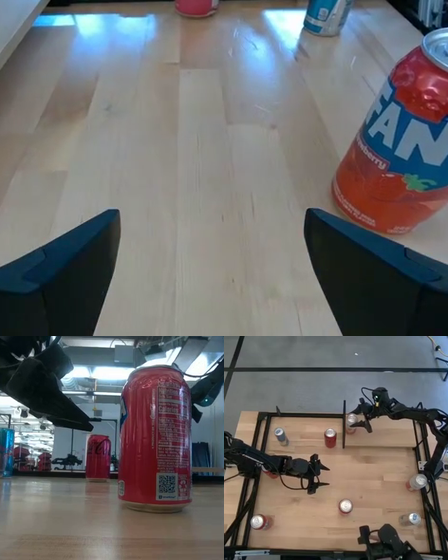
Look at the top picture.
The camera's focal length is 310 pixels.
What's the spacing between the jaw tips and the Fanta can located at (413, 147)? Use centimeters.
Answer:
about 12.7 cm
